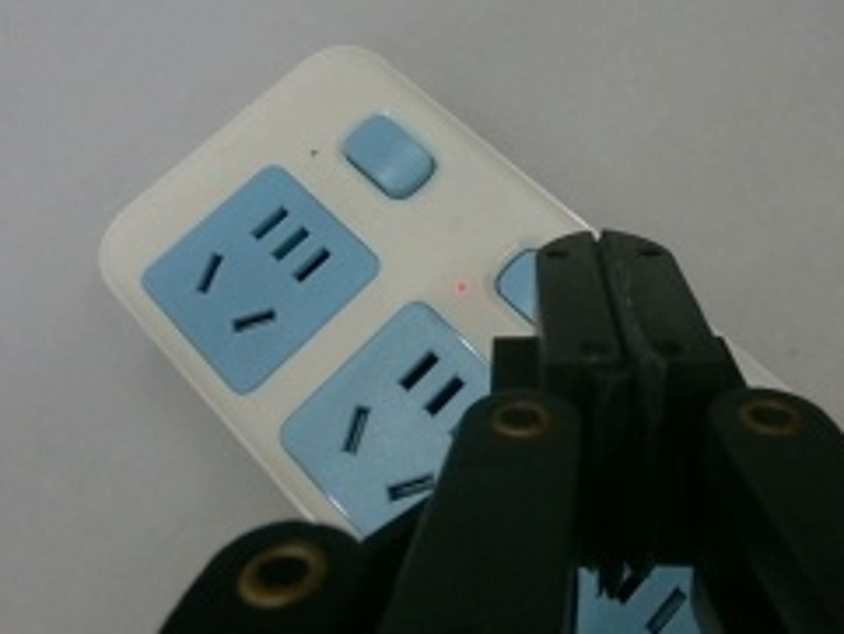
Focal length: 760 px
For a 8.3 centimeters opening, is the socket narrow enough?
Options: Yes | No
Yes
